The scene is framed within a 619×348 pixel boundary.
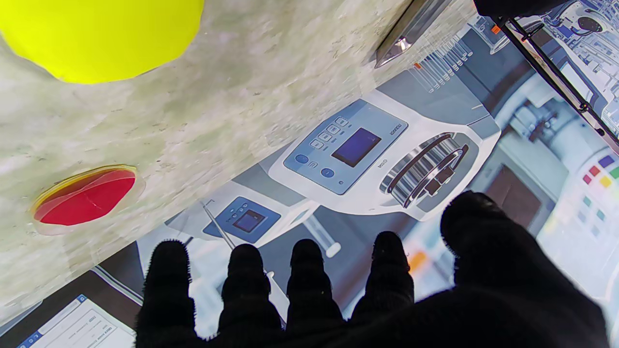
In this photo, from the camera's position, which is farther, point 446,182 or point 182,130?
point 446,182

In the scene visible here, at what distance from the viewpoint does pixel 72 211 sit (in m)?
0.231

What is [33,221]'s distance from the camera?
0.712 ft

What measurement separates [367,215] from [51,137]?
1.869 feet

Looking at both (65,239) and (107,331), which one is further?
(107,331)

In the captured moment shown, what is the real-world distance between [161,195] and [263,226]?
246mm

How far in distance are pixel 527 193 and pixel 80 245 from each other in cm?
108.5

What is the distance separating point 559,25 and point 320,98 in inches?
76.04

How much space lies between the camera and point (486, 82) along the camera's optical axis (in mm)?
956

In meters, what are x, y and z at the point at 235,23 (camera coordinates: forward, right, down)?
(0.183, -0.051, -0.105)

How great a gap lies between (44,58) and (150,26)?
4.8 cm

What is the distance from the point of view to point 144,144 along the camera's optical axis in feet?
0.765

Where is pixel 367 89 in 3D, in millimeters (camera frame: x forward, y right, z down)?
(681, 153, -221)

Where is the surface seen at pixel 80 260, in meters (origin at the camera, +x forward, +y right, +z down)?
(0.363, -0.317, 0.119)

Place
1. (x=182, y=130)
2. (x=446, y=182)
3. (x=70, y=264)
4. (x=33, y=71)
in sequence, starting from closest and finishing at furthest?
(x=33, y=71), (x=182, y=130), (x=70, y=264), (x=446, y=182)

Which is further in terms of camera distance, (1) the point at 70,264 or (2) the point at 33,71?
(1) the point at 70,264

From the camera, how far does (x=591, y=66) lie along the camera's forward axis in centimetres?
136.7

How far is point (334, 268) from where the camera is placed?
1.869ft

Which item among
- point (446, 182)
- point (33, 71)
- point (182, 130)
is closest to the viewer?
point (33, 71)

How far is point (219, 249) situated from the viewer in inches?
21.22

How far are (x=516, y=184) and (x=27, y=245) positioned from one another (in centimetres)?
107.5

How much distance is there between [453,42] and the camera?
3.254ft

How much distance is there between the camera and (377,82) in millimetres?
718
